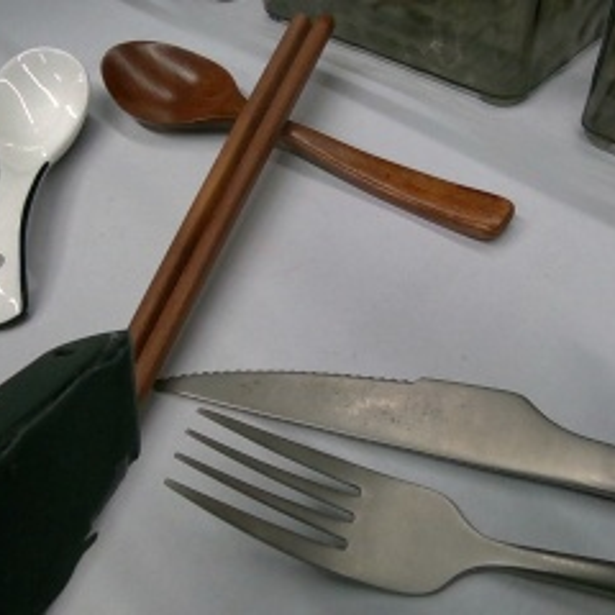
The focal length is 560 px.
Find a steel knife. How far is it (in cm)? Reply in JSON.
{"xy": [475, 426], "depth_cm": 13.1}
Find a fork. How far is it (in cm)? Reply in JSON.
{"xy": [403, 544], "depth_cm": 11.7}
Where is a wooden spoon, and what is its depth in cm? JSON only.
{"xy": [178, 93], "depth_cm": 21.7}
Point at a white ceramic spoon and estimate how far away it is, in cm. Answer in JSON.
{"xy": [39, 96], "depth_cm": 22.3}
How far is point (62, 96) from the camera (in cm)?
22.3
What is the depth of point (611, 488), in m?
0.117
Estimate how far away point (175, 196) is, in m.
0.199
